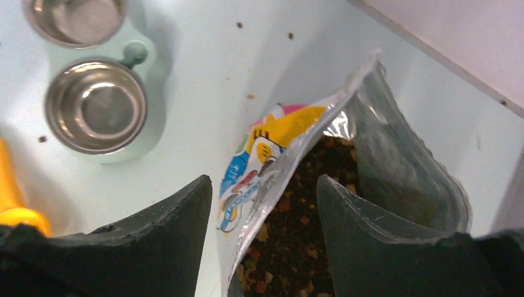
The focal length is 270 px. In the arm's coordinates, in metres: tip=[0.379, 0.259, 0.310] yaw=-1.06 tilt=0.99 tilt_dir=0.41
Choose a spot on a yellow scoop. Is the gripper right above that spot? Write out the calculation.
Yellow scoop: at (16, 215)
Spot straight below the gripper: (239, 176)
Gap right in the picture: about -0.301 m
Gap up in the picture: about -0.047 m
Picture right, in the arm's axes = (cos(yaw), sin(yaw)) = (cos(-1.06), sin(-1.06)) = (0.489, -0.872)
Picture up, in the arm's axes = (-sin(yaw), cos(yaw)) = (0.872, 0.489)
Move = gap right * picture right + gap up * picture up = -0.301 * (0.489, -0.872) + (-0.047) * (0.872, 0.489) = (-0.188, 0.239) m
New position = tip + move = (0.379, 0.259) + (-0.188, 0.239) = (0.191, 0.498) m
Distance to move = sqrt((-0.188)^2 + 0.239^2) = 0.304 m
Lined up (within 0.02 m)? 0.304 >= 0.02, so no
